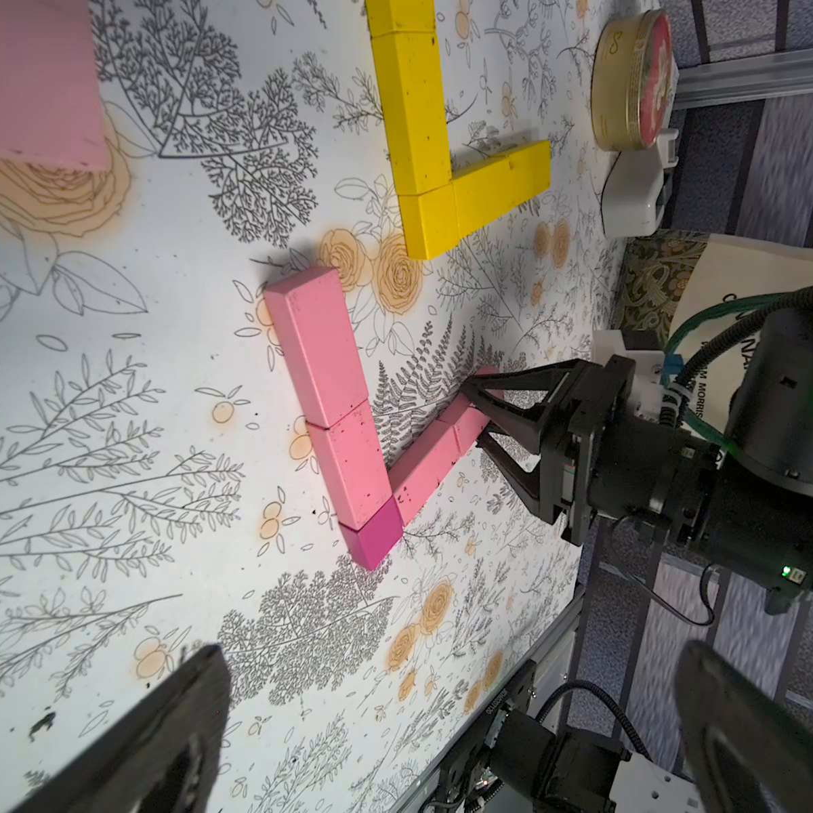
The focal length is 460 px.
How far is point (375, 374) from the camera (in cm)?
24.4
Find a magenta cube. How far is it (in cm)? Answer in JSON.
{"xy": [374, 539], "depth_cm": 24.9}
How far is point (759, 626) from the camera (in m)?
0.627
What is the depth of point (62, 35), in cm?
11.1
